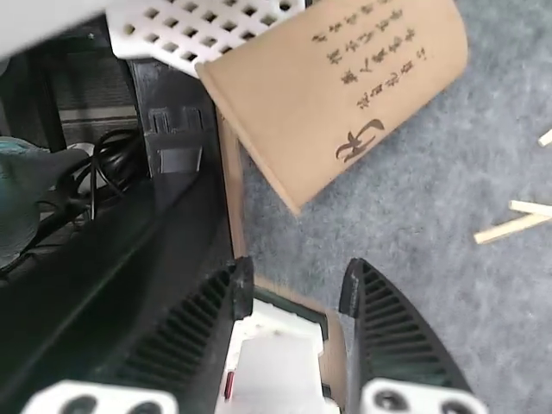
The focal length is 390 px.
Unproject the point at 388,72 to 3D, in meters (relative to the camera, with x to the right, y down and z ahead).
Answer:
(0.037, -0.048, 0.140)

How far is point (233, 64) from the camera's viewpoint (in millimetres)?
127

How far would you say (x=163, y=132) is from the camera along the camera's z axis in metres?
0.193

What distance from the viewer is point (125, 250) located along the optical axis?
113 millimetres

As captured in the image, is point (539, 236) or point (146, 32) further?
point (539, 236)

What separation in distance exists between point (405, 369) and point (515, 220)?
16.1 cm

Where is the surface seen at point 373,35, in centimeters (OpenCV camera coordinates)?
(3.0, -5.9, 13.5)

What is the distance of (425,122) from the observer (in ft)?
0.645

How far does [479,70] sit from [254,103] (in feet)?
0.412

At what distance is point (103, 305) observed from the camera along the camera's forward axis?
98 mm

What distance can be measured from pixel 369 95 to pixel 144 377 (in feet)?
0.369

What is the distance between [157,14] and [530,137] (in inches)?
7.41

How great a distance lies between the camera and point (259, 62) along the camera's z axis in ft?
0.417

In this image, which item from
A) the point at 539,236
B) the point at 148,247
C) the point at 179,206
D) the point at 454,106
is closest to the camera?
the point at 148,247

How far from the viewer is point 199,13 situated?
165mm

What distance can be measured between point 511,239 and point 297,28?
168 mm

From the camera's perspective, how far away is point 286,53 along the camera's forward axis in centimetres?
12.9

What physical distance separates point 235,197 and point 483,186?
13.2 centimetres

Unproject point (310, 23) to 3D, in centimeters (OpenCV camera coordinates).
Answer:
(0.9, -6.2, 13.1)

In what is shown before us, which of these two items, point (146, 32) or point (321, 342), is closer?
point (146, 32)

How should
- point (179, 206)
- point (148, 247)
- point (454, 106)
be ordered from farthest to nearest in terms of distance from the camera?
point (454, 106)
point (179, 206)
point (148, 247)

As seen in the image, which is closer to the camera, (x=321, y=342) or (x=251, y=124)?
(x=251, y=124)

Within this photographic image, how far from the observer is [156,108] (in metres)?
0.189
